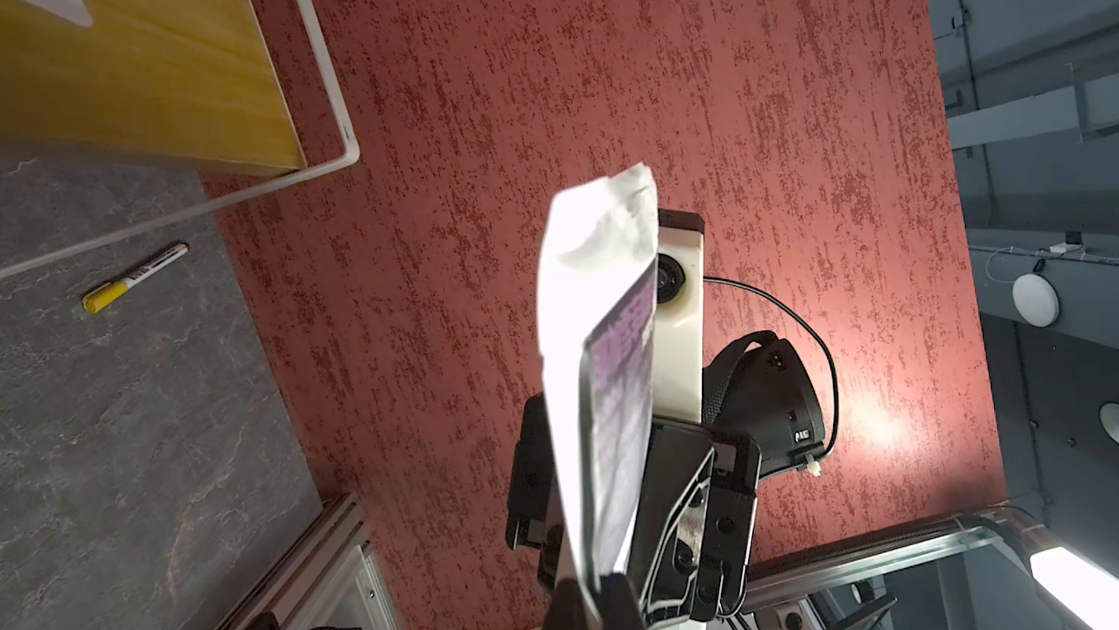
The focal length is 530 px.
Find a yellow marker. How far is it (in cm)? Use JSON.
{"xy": [114, 289], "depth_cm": 49.0}
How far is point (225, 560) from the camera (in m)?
0.541
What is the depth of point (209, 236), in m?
0.633
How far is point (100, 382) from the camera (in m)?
0.464
